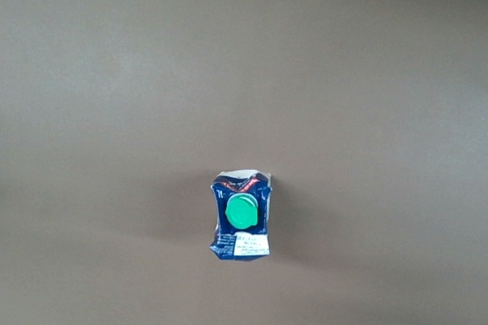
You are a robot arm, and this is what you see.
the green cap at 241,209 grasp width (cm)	3
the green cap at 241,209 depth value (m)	0.35
